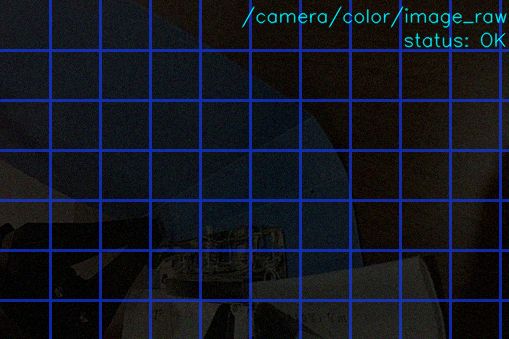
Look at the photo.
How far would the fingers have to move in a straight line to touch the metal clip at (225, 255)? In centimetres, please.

Approximately 3 cm.

